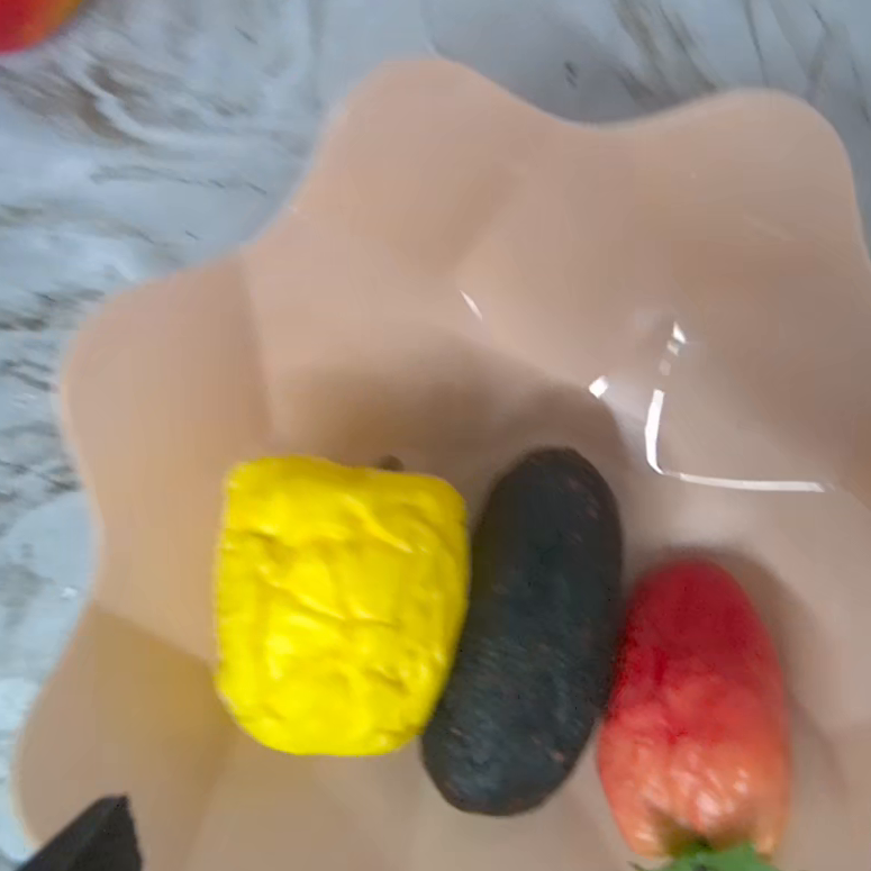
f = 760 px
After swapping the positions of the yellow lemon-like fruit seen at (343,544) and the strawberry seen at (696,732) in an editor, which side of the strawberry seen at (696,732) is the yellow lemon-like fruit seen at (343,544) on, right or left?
Right
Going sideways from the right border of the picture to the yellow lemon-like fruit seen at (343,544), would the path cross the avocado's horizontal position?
Yes
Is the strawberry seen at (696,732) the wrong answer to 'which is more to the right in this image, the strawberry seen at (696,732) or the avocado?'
No
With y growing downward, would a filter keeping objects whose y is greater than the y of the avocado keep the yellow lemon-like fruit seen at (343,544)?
No
